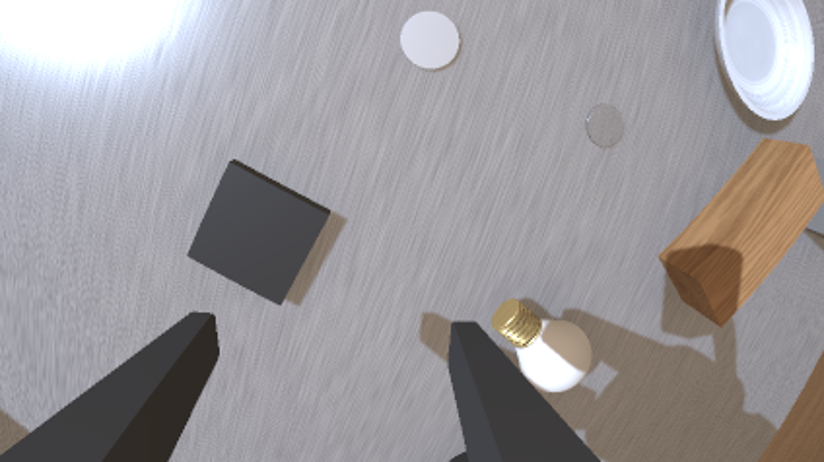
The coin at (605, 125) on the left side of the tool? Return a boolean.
false
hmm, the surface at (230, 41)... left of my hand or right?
left
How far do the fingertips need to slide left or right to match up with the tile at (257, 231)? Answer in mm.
38 mm left
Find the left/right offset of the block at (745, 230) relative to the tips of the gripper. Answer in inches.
7.3 in right
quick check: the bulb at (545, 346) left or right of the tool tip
right
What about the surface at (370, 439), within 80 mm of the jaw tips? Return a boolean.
false
